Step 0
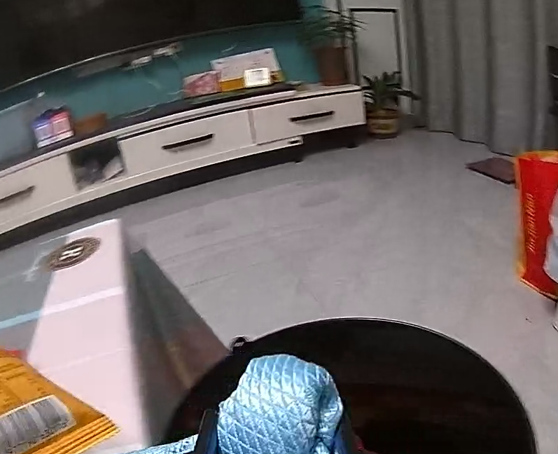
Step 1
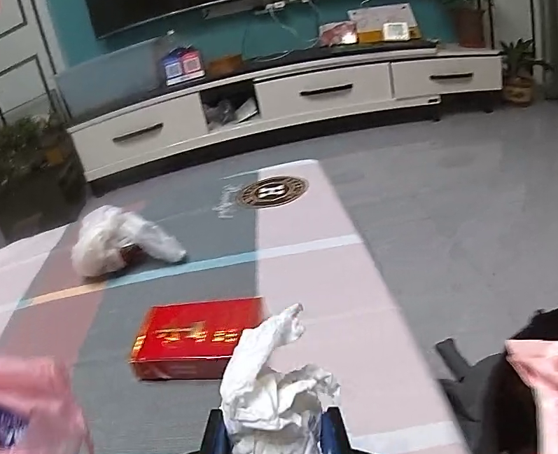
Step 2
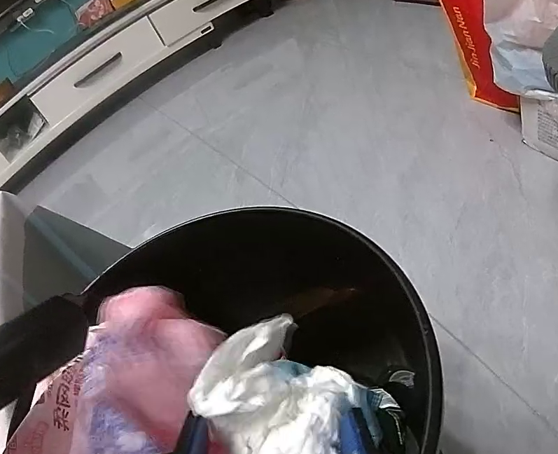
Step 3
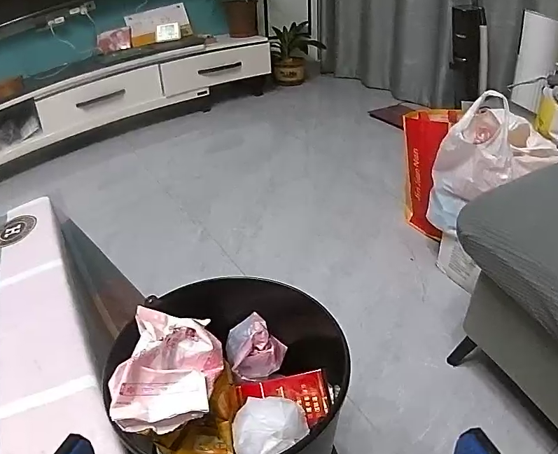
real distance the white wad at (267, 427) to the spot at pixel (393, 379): 1.9 feet
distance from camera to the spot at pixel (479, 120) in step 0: 7.1 feet
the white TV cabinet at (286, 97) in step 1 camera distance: 6.0 feet
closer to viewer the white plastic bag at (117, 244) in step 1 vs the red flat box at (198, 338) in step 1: the red flat box
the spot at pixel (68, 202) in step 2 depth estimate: 4.5 feet
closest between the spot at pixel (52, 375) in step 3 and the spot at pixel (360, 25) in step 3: the spot at pixel (52, 375) in step 3
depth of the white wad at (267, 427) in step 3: 1.0 feet
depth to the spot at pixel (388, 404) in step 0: 1.0 feet
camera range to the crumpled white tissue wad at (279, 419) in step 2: 0.4 feet
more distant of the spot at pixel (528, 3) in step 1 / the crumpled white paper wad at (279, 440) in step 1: the spot at pixel (528, 3) in step 1
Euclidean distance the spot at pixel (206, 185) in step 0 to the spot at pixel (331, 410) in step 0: 6.3 feet
